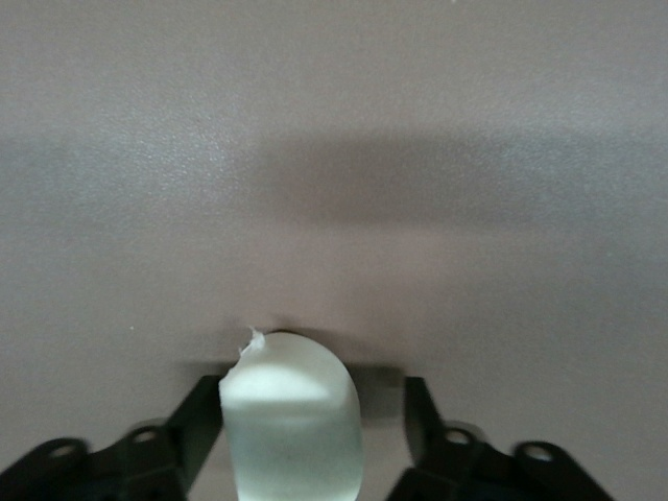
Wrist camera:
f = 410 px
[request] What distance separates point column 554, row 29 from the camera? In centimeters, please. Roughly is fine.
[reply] ~12 cm
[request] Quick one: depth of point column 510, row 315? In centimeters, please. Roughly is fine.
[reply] ~14 cm
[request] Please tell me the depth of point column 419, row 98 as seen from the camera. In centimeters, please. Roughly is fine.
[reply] ~13 cm
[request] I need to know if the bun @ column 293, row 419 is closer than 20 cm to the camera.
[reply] yep
